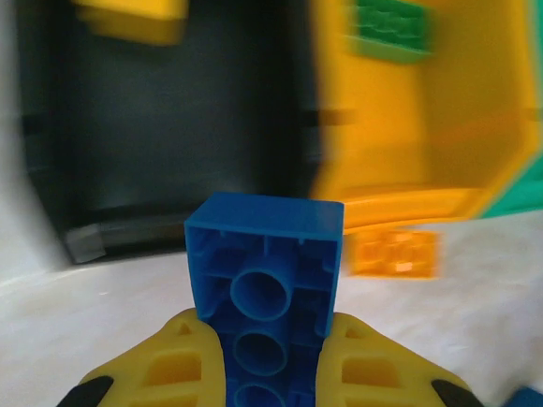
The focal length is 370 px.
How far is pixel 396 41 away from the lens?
23.5cm

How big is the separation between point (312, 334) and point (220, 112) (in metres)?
0.16

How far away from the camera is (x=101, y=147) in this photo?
7.77 inches

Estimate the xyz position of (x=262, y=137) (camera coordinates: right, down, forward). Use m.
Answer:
(-0.005, -0.040, 0.222)

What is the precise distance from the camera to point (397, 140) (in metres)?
0.25

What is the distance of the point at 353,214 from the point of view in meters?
0.20

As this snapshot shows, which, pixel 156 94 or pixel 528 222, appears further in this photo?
pixel 528 222

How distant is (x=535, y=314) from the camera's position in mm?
297

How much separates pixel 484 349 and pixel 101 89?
1.051ft

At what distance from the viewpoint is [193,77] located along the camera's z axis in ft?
0.70

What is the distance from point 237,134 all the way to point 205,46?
0.179 ft

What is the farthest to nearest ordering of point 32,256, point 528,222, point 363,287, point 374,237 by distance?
point 528,222 > point 363,287 > point 374,237 > point 32,256

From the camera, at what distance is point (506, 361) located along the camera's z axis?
288 mm

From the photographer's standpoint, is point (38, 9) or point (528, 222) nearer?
point (38, 9)

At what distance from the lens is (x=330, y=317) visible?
3.15 inches

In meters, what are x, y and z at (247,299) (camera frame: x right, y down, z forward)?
(-0.005, 0.021, 0.081)

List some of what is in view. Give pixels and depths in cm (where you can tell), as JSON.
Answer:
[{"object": "black bin", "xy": [124, 229], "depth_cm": 16.6}, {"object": "blue brick", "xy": [264, 276]}]

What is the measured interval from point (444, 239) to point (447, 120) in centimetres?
8.8
